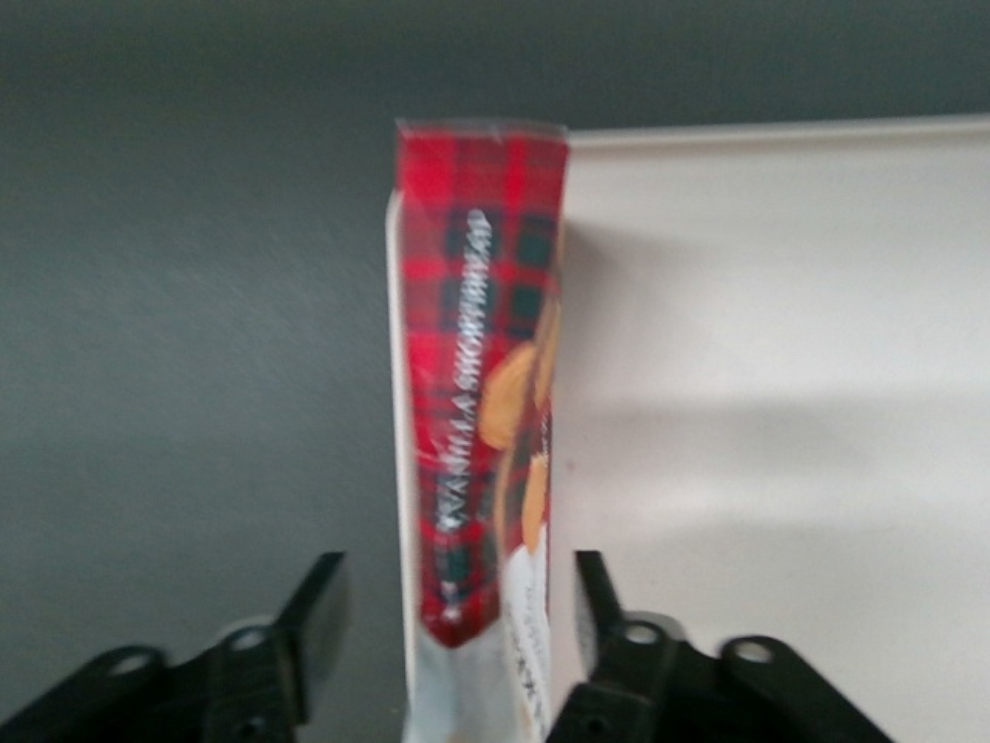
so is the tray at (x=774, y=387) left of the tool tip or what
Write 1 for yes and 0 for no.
0

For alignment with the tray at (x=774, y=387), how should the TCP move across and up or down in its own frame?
right by 12.4 centimeters, up by 3.5 centimeters

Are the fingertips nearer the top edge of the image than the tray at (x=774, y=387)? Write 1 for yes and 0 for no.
0

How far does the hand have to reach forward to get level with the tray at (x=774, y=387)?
8.6 centimeters

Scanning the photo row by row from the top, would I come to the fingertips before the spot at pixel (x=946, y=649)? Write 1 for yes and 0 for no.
1

